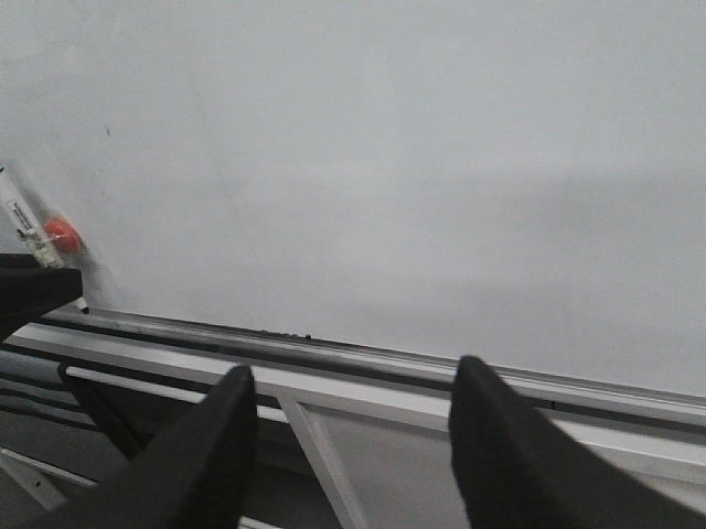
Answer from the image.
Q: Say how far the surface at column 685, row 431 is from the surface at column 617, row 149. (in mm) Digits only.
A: 187
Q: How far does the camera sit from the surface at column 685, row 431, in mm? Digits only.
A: 304
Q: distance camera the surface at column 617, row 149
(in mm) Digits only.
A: 211
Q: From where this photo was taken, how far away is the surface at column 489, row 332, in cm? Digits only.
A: 30.1
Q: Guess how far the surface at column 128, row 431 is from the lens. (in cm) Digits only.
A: 67.2
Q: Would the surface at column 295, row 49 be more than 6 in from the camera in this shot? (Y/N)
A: Y
